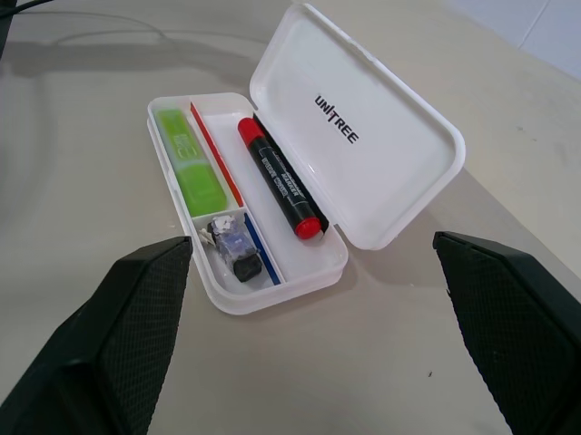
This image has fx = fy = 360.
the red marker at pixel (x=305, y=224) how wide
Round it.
2 centimeters.
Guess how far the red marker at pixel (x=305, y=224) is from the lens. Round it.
23 centimeters.
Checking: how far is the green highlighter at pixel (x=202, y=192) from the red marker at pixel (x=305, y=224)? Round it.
7 centimeters.
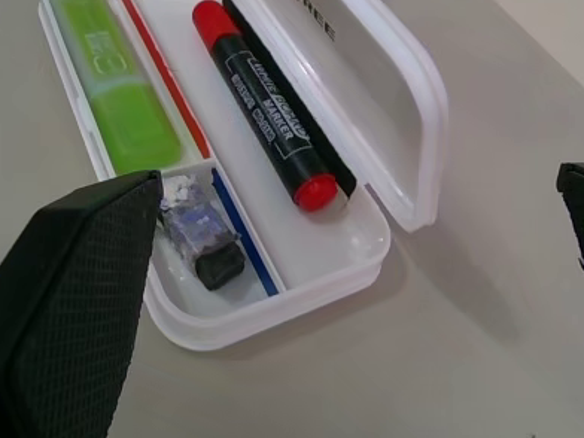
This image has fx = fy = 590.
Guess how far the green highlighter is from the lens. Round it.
22 centimeters.
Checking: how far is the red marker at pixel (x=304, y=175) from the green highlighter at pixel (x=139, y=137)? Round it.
6 centimeters.
